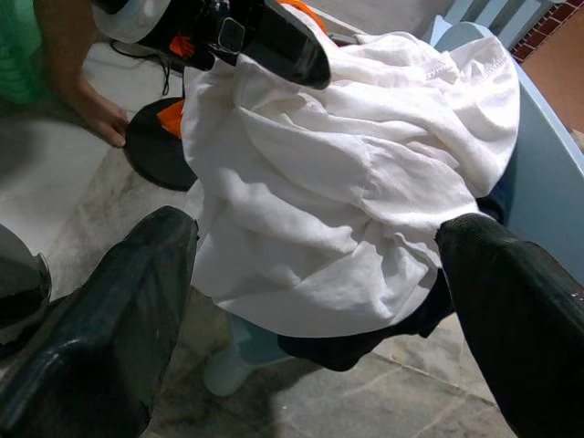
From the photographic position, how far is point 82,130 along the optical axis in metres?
0.963

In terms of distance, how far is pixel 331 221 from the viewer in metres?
0.244

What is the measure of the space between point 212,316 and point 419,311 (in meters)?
0.599

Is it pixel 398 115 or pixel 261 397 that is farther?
pixel 261 397

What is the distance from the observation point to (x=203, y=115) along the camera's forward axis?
0.878 feet

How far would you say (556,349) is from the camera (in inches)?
2.38

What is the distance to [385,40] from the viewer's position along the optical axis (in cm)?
38.7

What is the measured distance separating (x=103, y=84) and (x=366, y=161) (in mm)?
1054

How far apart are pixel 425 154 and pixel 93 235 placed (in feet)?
2.655

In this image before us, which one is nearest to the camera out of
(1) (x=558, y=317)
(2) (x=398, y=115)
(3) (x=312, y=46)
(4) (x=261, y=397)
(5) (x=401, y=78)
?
(1) (x=558, y=317)

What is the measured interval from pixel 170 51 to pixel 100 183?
2.709 feet

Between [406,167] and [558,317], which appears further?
[406,167]

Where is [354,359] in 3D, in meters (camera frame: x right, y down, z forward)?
(0.066, 0.155, 0.397)

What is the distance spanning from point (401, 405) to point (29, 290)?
2.615 ft

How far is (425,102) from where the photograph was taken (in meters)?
0.291

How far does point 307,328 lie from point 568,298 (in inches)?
8.83

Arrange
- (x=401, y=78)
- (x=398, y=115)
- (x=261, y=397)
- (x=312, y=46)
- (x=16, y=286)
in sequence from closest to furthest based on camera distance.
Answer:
(x=312, y=46) < (x=398, y=115) < (x=401, y=78) < (x=16, y=286) < (x=261, y=397)

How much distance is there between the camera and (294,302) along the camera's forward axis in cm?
25.7

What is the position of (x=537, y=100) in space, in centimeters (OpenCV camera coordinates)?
(26.8, -12.5, 40.6)

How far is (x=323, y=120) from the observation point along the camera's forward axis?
9.56 inches

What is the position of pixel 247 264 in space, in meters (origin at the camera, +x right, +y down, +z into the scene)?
(-0.031, 0.035, 0.263)

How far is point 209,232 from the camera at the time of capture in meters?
0.277

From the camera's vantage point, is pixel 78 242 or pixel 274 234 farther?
pixel 78 242
